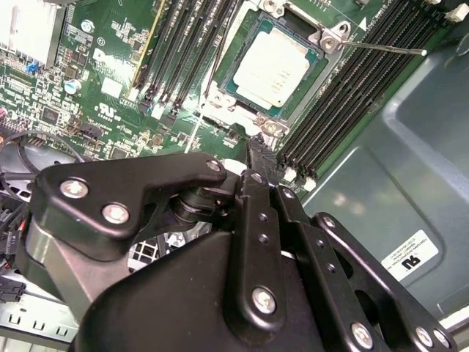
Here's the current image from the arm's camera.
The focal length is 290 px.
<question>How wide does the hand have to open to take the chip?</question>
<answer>43 mm</answer>
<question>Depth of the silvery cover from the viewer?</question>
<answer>190 mm</answer>
